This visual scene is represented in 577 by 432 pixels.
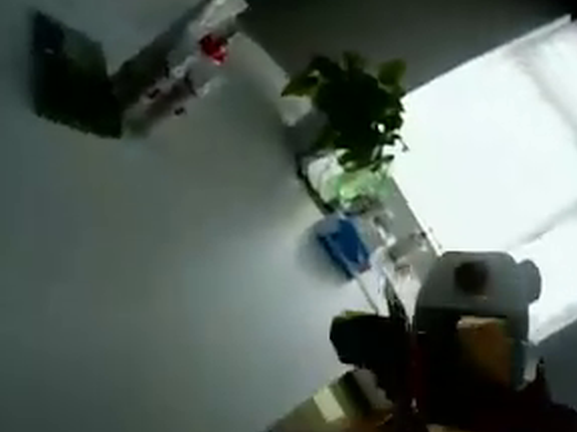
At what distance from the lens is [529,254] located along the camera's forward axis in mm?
2165

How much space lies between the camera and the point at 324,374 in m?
0.55

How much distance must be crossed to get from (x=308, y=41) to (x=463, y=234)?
5.511 feet

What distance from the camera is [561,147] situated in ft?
7.11

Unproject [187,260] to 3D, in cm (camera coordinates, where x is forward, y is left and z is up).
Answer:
(44.3, 10.8, -4.4)

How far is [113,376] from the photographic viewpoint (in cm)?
27.2

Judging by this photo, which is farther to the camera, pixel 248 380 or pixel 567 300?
pixel 567 300

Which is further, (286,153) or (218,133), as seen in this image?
(286,153)

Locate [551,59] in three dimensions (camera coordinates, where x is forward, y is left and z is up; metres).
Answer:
(2.262, -1.641, 1.072)

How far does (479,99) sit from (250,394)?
8.296ft

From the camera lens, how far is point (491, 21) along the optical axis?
7.787 ft

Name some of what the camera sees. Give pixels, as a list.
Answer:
- white table (9, 336)

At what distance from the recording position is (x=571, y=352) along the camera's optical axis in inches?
77.30

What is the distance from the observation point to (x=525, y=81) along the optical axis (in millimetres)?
2314

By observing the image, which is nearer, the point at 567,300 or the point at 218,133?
the point at 218,133

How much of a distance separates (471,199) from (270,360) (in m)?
2.20

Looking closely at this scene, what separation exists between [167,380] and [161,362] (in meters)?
0.02

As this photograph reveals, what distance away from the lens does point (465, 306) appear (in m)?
0.25
